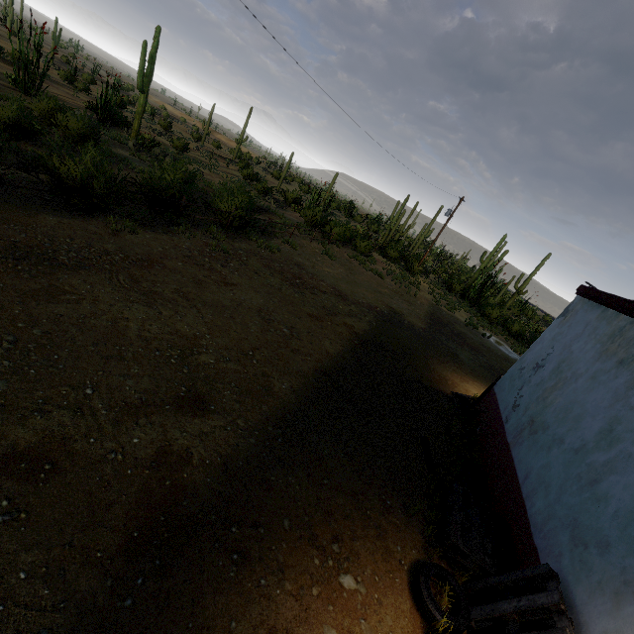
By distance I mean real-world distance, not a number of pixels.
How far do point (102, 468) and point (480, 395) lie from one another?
9606 millimetres

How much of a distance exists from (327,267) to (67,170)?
11001 mm

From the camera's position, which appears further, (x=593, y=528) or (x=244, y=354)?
(x=244, y=354)

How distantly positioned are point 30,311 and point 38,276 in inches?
44.7

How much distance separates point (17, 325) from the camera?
14.6 feet

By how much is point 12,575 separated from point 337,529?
318 cm

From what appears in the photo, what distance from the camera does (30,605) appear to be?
2383 millimetres

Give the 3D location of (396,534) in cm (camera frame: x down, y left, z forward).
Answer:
(304, -111, 443)

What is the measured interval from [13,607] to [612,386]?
733 cm

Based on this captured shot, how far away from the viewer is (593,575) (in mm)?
3398

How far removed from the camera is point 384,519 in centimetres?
454

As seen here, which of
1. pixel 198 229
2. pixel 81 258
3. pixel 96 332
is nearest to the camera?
pixel 96 332

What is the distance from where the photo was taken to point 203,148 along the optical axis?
54.8m

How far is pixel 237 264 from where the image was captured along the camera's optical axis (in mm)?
10953

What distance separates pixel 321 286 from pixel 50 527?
1099 cm

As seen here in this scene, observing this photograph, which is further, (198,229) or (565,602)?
(198,229)

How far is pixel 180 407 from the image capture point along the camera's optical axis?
14.8 ft

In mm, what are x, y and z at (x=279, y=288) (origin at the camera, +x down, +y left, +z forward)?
(-927, 1219, 10406)

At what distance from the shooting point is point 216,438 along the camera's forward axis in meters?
4.35

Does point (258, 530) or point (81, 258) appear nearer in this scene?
point (258, 530)

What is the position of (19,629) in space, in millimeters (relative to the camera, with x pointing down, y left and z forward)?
(2232, 2126, 2264)

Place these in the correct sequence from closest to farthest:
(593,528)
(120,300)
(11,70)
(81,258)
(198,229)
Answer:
1. (593,528)
2. (120,300)
3. (81,258)
4. (198,229)
5. (11,70)

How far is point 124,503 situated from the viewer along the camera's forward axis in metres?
3.23
